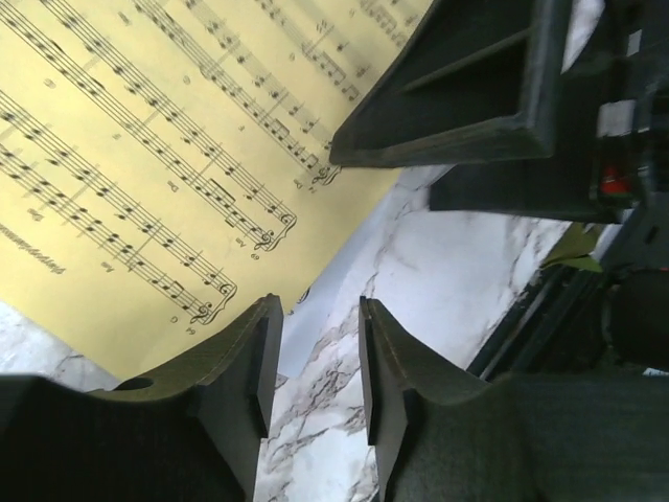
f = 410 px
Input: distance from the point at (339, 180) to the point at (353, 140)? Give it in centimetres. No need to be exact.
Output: roughly 6 centimetres
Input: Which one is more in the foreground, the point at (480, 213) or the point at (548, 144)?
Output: The point at (548, 144) is the nearer one.
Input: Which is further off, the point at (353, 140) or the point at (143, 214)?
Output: The point at (143, 214) is further.
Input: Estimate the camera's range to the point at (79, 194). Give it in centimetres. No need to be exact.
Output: I'd say 16 centimetres.
